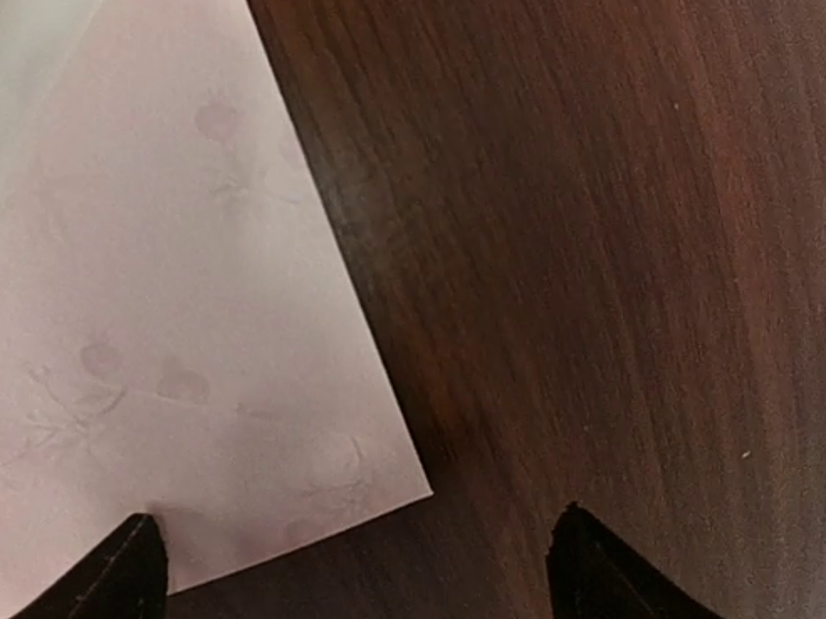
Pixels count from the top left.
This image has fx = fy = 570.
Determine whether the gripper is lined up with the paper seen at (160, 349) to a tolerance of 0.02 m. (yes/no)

No.

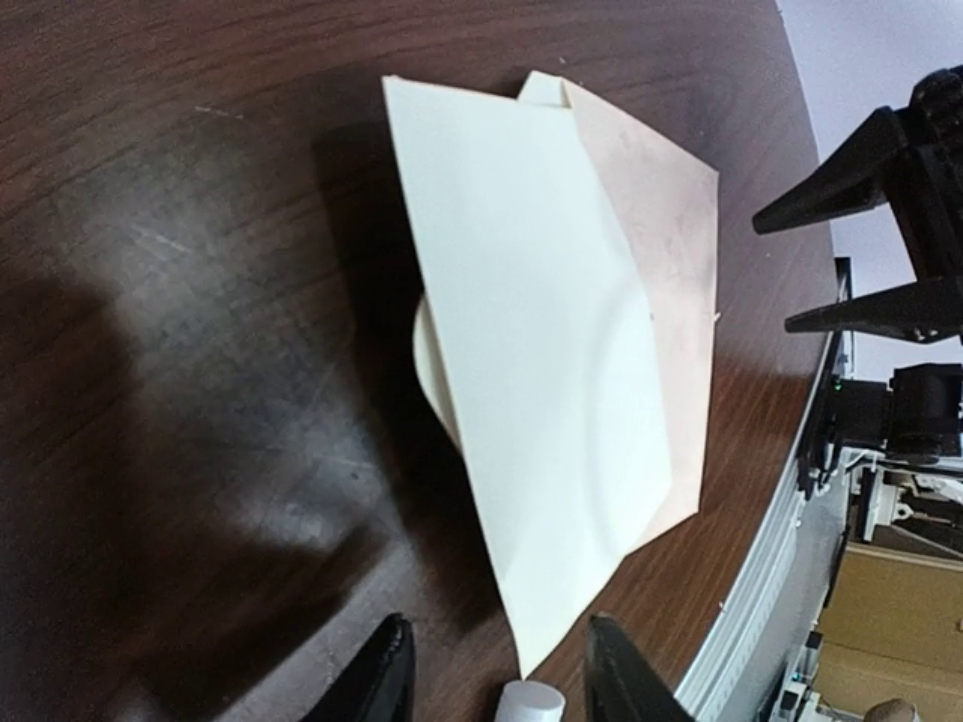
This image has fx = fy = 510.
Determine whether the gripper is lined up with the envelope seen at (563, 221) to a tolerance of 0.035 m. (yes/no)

No.

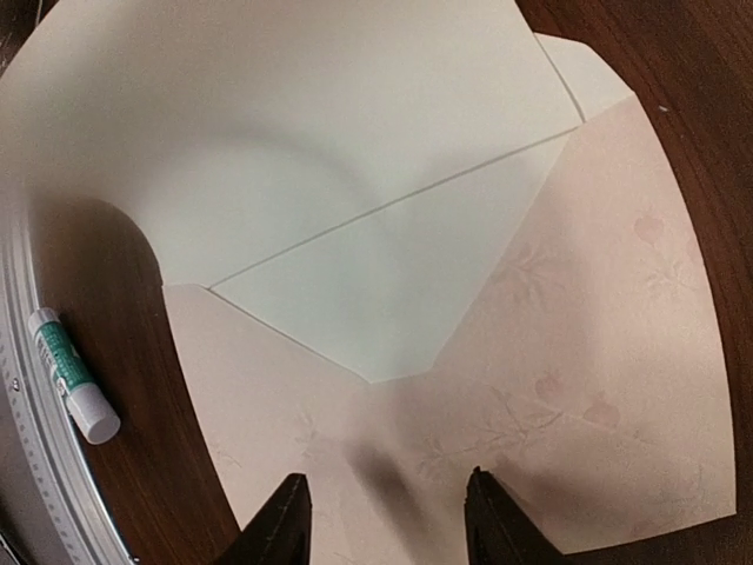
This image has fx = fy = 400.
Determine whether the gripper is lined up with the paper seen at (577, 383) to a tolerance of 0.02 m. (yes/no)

No.

